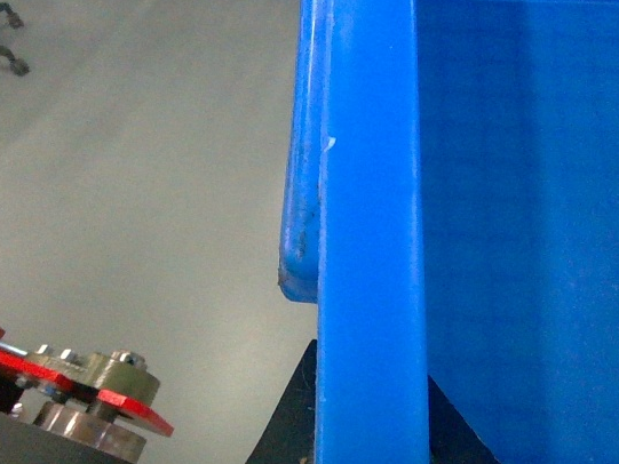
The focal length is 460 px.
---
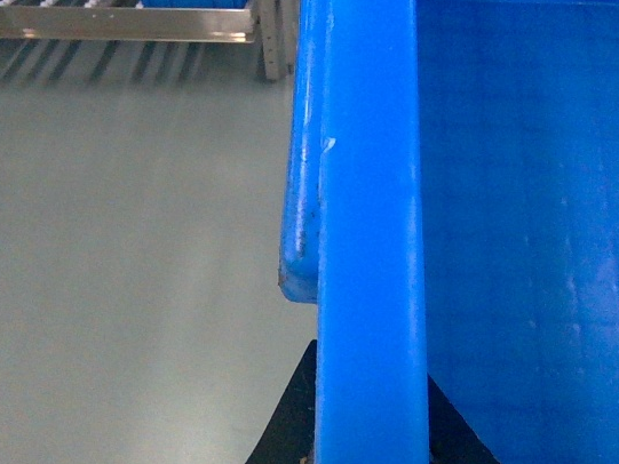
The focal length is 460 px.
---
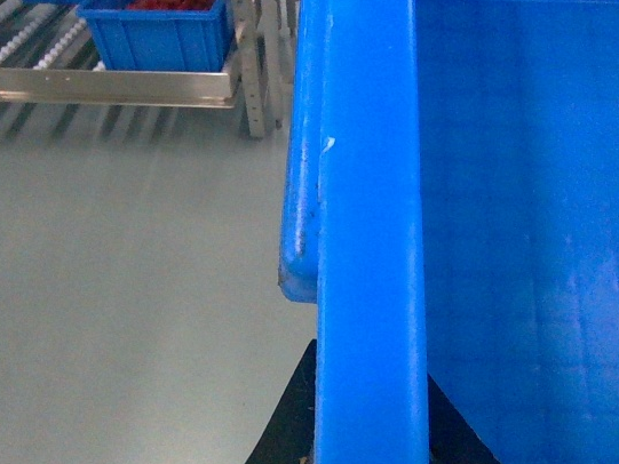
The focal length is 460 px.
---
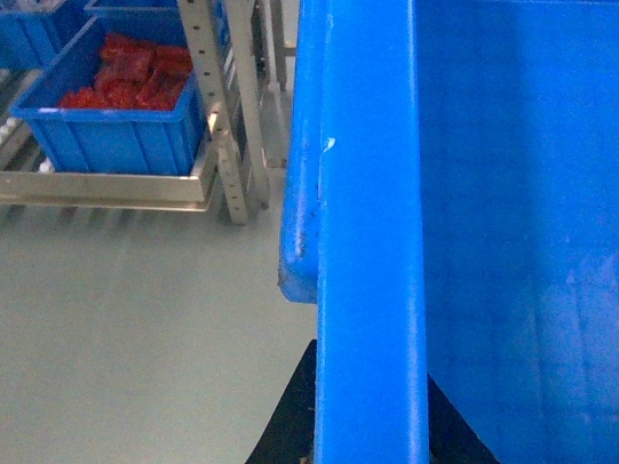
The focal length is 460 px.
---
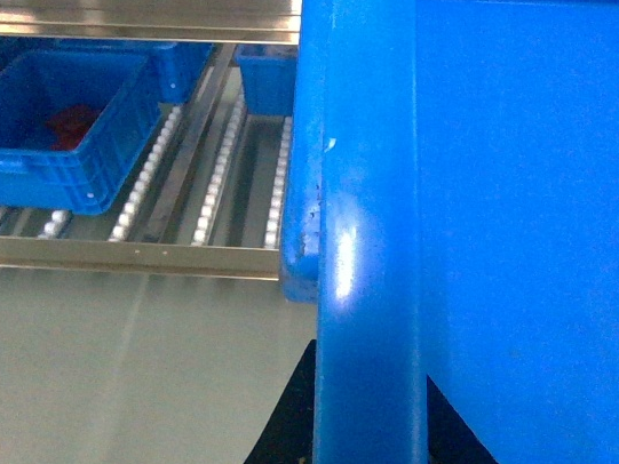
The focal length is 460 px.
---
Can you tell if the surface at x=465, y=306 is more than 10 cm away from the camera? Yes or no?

yes

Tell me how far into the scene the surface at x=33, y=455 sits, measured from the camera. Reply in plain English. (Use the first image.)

The camera is separated from the surface at x=33, y=455 by 33.9 cm.

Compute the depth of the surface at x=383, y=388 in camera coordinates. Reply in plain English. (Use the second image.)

The estimated depth of the surface at x=383, y=388 from the camera is 6.2 cm.

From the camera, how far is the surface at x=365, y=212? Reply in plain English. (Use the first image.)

The surface at x=365, y=212 is at a depth of 7.0 cm.

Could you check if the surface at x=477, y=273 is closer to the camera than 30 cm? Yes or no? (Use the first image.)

yes

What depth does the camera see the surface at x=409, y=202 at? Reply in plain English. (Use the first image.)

From where the picture was taken, the surface at x=409, y=202 is about 7.1 cm away.

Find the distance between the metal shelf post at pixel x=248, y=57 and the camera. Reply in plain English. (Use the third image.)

The camera is separated from the metal shelf post at pixel x=248, y=57 by 133.5 cm.

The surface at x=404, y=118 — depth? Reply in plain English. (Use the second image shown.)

The z-distance from the camera to the surface at x=404, y=118 is 7.4 cm.

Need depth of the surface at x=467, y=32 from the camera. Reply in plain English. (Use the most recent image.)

Relative to the camera, the surface at x=467, y=32 sits at a depth of 27.3 cm.

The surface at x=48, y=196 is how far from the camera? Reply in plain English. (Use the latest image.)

The z-distance from the camera to the surface at x=48, y=196 is 103.7 cm.

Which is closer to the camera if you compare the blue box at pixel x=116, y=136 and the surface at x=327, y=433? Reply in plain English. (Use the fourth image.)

Between the surface at x=327, y=433 and the blue box at pixel x=116, y=136, the nearer to the camera turns out to be the surface at x=327, y=433.

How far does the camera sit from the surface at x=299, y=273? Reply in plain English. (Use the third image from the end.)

The surface at x=299, y=273 appears at a camera distance of 7.9 cm.

